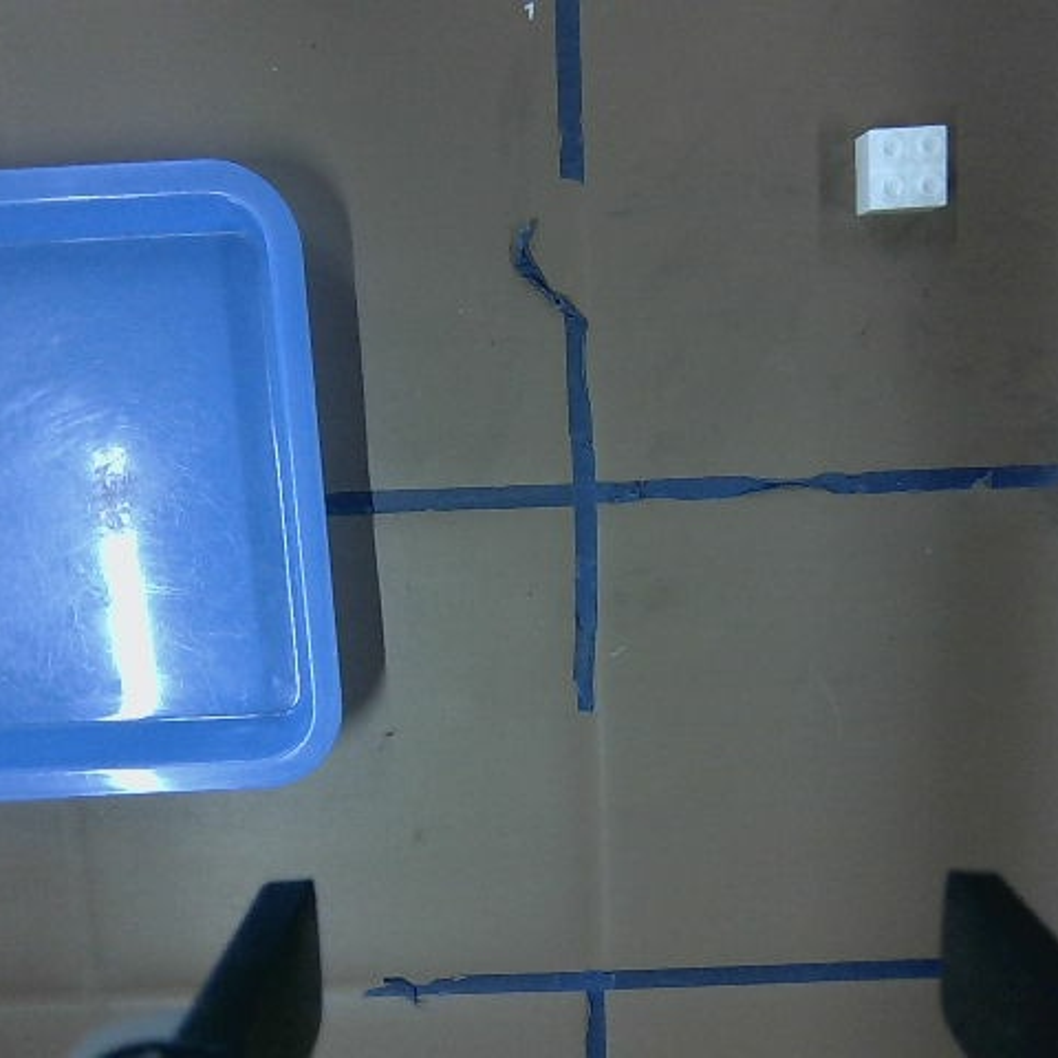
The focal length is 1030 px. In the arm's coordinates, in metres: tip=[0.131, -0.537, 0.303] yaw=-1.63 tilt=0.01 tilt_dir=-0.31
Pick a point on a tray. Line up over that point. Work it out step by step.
Tray: at (62, 486)
Going straight down, the gripper lands at: (576, 586)
Gap right in the picture ≈ -0.228 m
Gap up in the picture ≈ 0.050 m
Picture right, in the arm's axes = (cos(yaw), sin(yaw)) = (cos(-1.63), sin(-1.63)) = (-0.059, -0.998)
Picture up, in the arm's axes = (-sin(yaw), cos(yaw)) = (0.998, -0.059)
Move = gap right × picture right + gap up × picture up = -0.228 × (-0.059, -0.998) + 0.050 × (0.998, -0.059) = (0.063, 0.225) m
New position = tip + move = (0.131, -0.537) + (0.063, 0.225) = (0.194, -0.312) m
Length of the move = √(0.063² + 0.225²) = 0.234 m
Lined up to begin with (within 0.02 m)? 0.234 ≥ 0.02, so no
